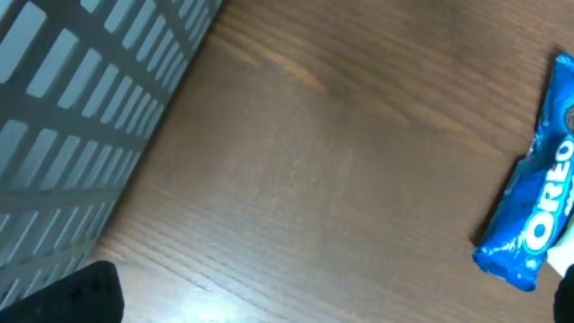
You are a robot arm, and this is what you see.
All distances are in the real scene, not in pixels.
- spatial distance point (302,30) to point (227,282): 21.4 cm
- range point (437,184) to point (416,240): 4.9 cm
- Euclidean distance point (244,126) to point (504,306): 25.6 cm
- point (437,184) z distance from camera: 37.1 cm
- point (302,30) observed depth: 38.5 cm
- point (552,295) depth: 36.1 cm
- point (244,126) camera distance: 38.0 cm
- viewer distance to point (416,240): 36.8 cm
